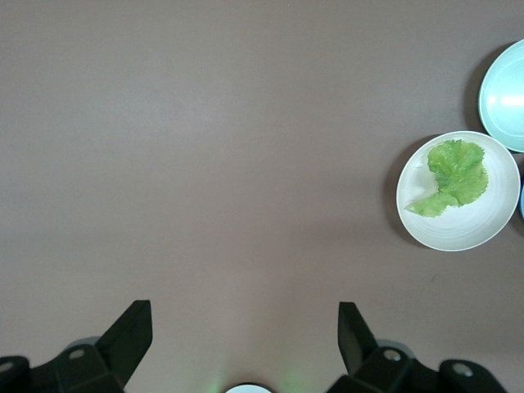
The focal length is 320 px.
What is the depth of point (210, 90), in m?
0.587
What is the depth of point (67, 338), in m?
0.691
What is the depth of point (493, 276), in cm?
63.7
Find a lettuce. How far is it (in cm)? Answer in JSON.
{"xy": [453, 160], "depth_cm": 58.0}
